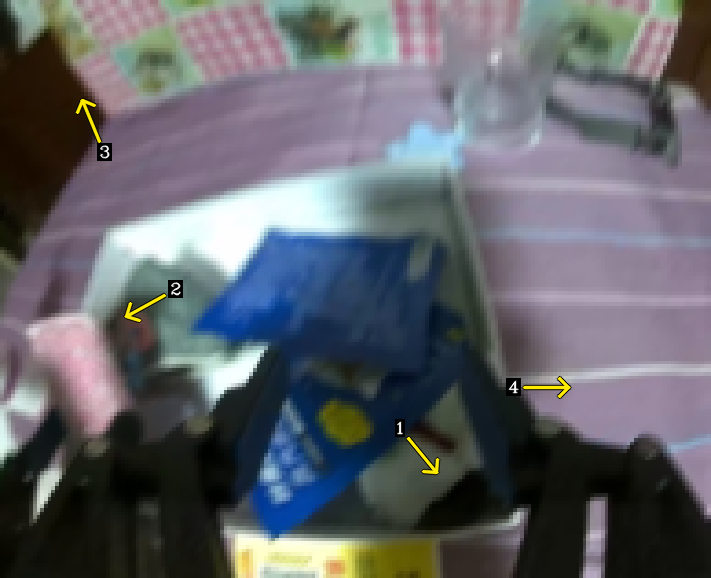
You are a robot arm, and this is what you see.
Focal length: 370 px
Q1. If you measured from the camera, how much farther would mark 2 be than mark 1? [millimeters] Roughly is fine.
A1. 66

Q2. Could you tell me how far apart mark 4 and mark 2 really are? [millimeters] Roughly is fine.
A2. 251

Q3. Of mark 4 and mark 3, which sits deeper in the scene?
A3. mark 3

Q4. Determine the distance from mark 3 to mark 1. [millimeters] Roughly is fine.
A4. 701

